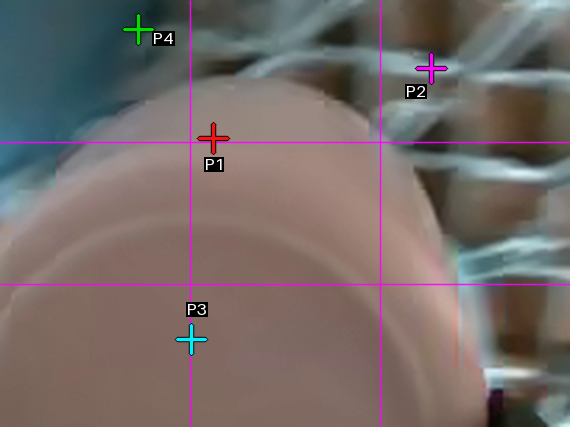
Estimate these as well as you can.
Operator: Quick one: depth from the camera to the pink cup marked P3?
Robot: 8.3 cm
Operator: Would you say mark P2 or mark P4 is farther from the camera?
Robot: mark P2
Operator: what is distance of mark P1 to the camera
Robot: 8.9 cm
